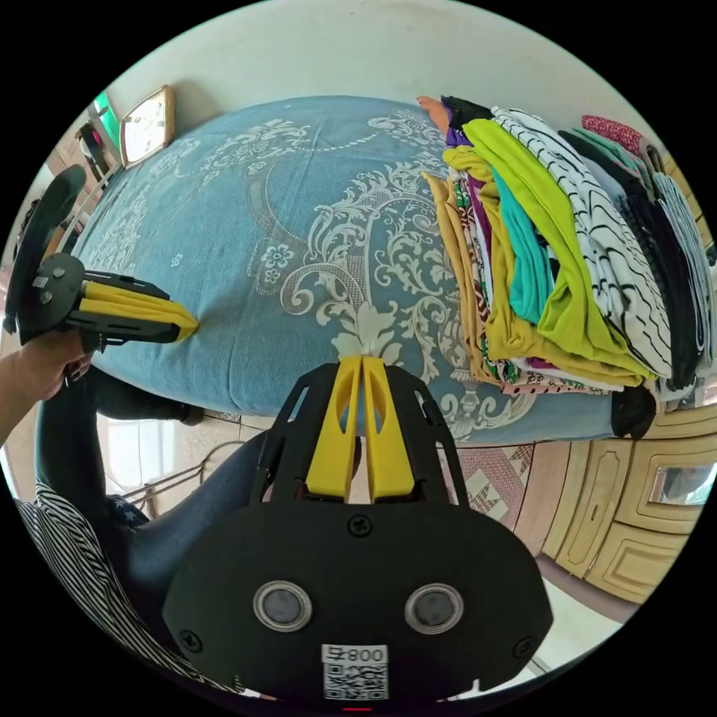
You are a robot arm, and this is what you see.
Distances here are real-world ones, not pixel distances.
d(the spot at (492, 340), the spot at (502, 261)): 9 cm
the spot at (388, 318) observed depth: 22 cm
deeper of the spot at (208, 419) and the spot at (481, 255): the spot at (208, 419)
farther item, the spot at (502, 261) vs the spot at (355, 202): the spot at (355, 202)
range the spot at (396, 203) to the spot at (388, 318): 20 cm
